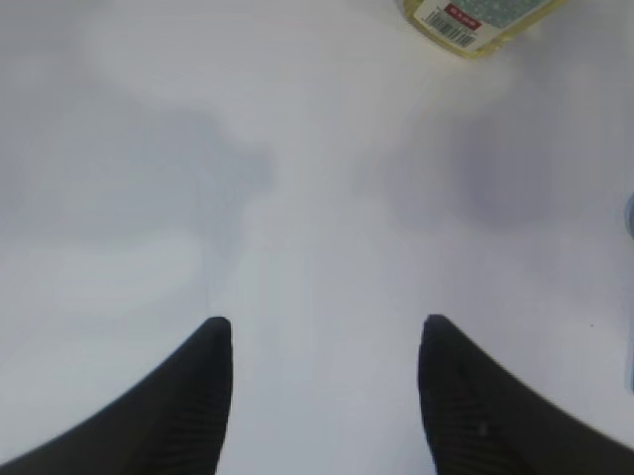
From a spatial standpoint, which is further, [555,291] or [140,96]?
[555,291]

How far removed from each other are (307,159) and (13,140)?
0.472 ft

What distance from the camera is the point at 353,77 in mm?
262

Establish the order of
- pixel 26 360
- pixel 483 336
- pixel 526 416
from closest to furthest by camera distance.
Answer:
pixel 526 416
pixel 26 360
pixel 483 336

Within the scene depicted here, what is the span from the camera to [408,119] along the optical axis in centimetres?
26.7

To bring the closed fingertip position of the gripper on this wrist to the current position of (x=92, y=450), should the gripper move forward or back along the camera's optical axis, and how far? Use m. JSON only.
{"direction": "back", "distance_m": 0.055}

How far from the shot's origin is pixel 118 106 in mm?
245

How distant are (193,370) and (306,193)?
0.176 m

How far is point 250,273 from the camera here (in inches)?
10.08

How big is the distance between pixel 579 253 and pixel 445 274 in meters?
0.081

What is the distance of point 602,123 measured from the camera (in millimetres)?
284

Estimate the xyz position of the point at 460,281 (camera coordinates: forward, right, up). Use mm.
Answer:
(273, 80, -34)

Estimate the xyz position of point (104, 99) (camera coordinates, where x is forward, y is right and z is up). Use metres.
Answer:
(0.244, -0.106, 0.061)

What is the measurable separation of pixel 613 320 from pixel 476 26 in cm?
18.7

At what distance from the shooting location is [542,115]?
27.9cm

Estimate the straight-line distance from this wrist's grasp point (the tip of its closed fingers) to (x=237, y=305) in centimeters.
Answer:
14.2

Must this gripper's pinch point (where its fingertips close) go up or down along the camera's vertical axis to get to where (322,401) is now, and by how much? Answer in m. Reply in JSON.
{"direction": "down", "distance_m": 0.065}

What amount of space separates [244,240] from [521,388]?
185mm

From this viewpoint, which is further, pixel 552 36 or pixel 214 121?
pixel 552 36

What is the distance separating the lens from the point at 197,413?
9.0 centimetres

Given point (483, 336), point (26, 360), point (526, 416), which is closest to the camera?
point (526, 416)

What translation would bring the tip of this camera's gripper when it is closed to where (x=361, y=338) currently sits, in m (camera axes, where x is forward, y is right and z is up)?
(0.145, 0.022, -0.032)

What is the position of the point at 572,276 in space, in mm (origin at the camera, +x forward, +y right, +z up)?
(283, 147, -32)

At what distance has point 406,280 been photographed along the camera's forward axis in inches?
10.57

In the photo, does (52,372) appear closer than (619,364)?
Yes

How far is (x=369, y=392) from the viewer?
0.267m

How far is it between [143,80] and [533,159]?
215 mm
